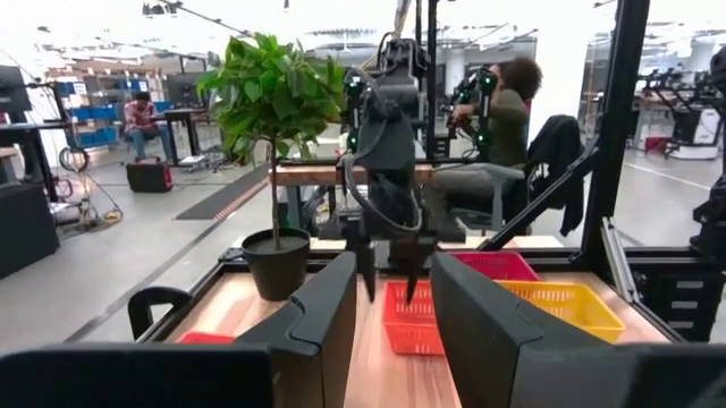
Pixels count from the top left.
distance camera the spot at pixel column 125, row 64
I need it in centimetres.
456.6 centimetres
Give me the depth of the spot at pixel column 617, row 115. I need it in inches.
24.5 inches
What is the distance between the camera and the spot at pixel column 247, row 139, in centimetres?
54.1 centimetres
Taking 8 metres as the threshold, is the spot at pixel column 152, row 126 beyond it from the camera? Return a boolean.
false
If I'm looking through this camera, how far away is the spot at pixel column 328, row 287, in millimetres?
80 millimetres
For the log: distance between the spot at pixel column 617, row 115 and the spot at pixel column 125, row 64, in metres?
5.492 metres
